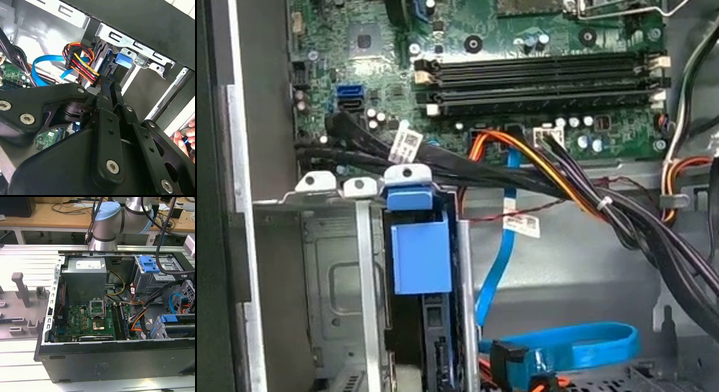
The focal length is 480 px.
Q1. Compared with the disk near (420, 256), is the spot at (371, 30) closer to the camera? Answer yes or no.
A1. No.

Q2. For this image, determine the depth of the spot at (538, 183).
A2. 27.2 cm.

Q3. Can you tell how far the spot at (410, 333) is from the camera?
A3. 18.0 cm.

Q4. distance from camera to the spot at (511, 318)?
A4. 33.7 cm.

